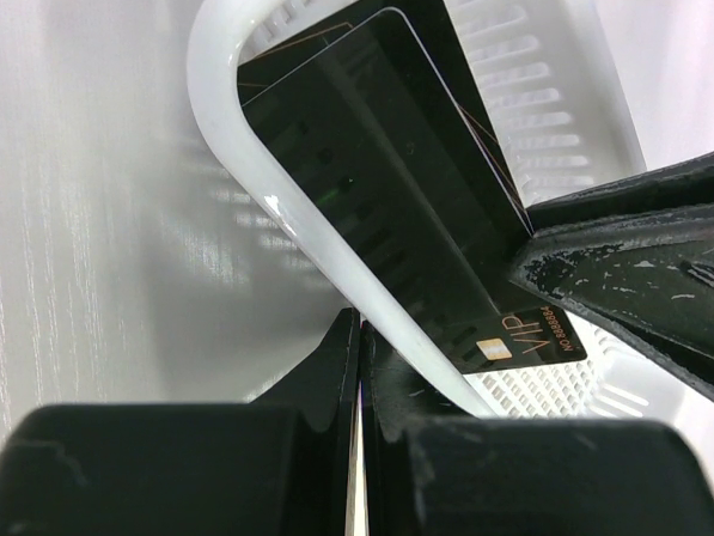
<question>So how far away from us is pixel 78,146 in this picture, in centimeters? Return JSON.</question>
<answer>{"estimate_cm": 10.0}</answer>
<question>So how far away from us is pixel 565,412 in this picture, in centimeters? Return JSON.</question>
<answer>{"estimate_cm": 24.0}</answer>
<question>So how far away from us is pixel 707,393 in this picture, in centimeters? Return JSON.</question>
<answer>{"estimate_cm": 10.9}</answer>
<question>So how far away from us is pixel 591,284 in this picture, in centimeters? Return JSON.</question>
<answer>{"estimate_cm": 11.1}</answer>
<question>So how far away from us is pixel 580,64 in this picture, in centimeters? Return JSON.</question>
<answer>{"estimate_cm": 19.7}</answer>
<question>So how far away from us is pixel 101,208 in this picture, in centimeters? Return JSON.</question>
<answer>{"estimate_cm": 10.5}</answer>
